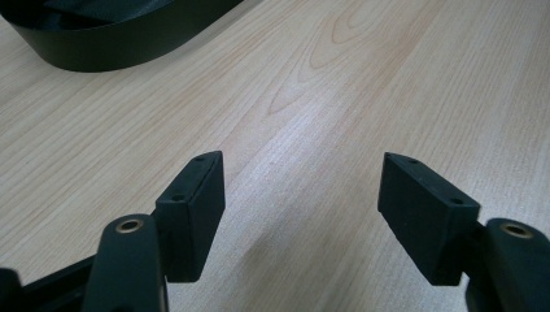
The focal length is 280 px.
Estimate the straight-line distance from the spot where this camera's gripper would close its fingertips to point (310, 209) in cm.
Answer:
2.5

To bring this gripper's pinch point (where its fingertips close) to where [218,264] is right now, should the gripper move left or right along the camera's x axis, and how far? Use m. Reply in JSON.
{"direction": "left", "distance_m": 0.034}

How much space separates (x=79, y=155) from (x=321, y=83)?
14.6 centimetres

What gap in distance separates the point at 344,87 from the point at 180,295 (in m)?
0.138

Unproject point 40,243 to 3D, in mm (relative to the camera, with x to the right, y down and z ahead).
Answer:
(-109, 41, 130)

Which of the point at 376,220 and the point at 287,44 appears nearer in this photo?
the point at 376,220

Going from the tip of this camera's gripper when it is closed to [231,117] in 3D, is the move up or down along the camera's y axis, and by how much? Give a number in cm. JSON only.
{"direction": "up", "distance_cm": 3.0}

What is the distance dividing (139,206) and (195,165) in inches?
2.65

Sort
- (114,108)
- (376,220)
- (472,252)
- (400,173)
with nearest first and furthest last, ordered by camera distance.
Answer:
(472,252) < (400,173) < (376,220) < (114,108)

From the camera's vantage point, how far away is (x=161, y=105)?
17.4 cm

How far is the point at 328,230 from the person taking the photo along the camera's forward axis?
124 mm

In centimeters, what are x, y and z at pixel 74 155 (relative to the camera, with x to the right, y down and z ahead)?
(-11.3, -0.1, 15.7)

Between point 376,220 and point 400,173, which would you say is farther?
point 376,220

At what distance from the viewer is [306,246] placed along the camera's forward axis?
0.397 feet

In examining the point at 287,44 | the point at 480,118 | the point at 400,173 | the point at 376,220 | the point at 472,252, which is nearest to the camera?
the point at 472,252

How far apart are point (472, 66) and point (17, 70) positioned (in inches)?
12.21

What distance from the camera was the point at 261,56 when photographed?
19.2 cm

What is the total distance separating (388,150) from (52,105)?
208 mm

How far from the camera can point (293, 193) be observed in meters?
0.135

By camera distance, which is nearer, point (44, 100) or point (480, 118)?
point (480, 118)

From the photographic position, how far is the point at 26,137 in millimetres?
167

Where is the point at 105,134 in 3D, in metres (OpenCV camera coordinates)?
(-0.099, -0.013, 0.164)

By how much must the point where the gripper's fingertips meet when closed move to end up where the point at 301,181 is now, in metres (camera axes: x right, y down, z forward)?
(0.003, 0.005, 0.025)

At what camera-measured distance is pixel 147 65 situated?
196 mm

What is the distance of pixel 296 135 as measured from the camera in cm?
15.3

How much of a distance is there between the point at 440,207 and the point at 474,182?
82 millimetres

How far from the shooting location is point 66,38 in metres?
0.174
